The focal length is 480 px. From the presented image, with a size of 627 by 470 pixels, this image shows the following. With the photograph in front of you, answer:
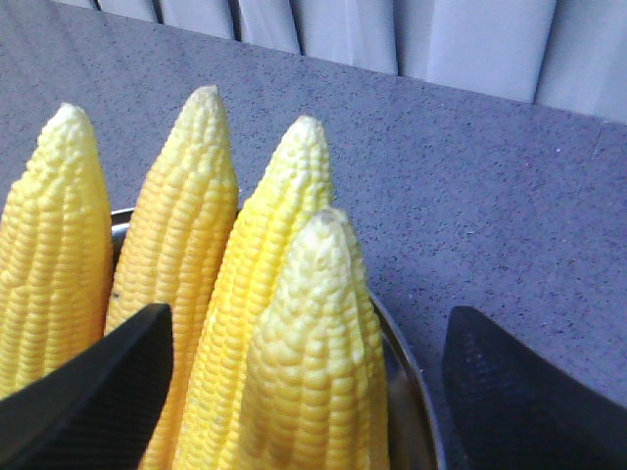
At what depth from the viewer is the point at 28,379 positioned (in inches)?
8.02

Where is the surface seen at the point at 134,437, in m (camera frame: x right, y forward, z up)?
(-0.035, 0.095, -0.042)

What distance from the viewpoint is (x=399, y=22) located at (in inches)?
18.28

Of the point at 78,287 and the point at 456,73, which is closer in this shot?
the point at 78,287

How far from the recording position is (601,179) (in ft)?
1.260

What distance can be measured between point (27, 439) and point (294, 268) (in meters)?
0.075

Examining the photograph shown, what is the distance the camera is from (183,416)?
20.1cm

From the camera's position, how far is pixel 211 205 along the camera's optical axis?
19.4cm

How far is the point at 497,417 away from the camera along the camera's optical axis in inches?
3.65

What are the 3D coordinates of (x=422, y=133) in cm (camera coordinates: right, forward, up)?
(9.8, 44.3, 7.9)

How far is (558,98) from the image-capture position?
436mm

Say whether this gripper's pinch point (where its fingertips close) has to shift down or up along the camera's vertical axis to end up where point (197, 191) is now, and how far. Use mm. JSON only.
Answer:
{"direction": "up", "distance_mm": 41}

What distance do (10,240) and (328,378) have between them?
14.0 cm

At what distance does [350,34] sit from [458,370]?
0.445 metres

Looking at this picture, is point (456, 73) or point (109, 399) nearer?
point (109, 399)

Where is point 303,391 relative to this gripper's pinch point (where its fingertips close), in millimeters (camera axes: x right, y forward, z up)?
(-3, 9, -15)

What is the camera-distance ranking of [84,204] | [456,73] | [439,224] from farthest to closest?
[456,73], [439,224], [84,204]

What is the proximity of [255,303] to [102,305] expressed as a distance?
0.267ft

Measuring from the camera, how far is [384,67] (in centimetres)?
50.3

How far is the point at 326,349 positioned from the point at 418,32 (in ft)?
1.337

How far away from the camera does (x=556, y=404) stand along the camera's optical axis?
0.253 ft

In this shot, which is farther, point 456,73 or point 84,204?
point 456,73

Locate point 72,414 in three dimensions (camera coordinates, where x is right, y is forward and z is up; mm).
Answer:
(-35, 71, -28)

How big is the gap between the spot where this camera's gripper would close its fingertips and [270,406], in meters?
0.028

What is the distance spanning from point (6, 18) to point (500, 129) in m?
0.736

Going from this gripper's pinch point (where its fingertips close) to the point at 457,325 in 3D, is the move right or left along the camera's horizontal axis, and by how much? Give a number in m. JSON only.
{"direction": "right", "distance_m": 0.032}

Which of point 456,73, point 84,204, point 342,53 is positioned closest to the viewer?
point 84,204
